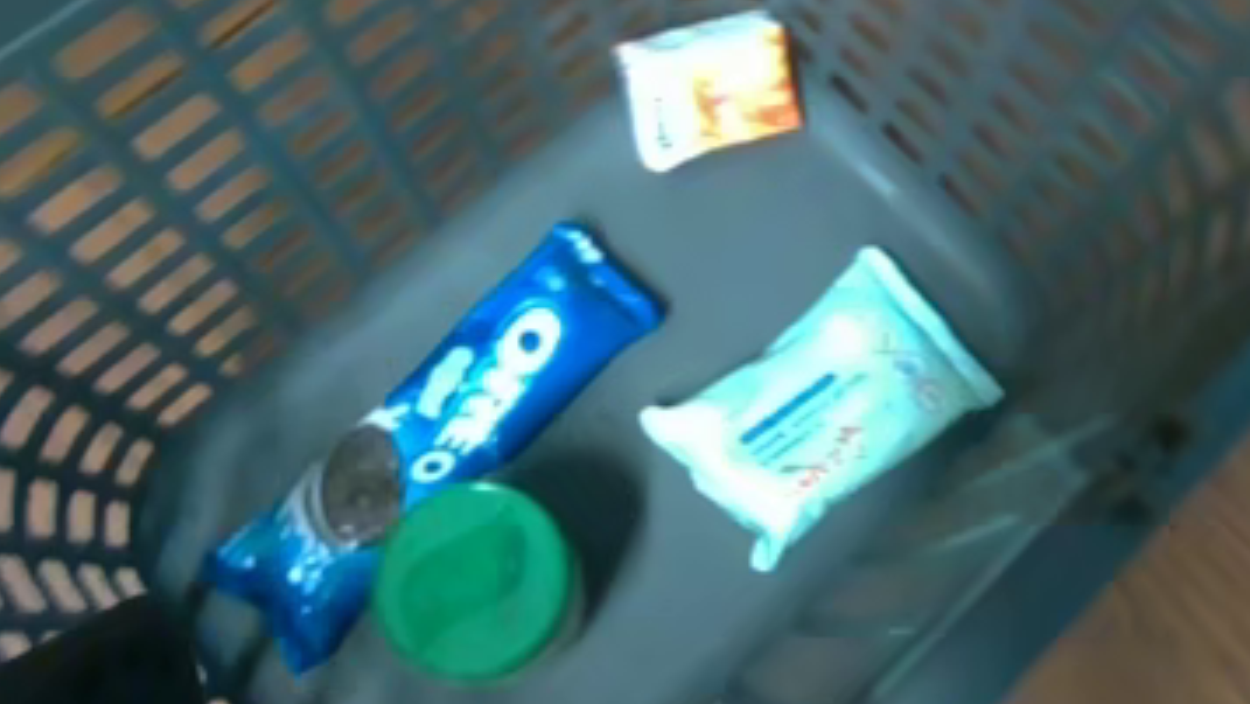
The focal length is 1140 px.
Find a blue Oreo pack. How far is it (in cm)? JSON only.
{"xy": [568, 309], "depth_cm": 48.1}
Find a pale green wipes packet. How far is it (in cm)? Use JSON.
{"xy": [866, 380], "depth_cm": 47.6}
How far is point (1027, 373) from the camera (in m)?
0.49
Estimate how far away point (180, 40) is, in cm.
33.3
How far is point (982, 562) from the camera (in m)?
0.26
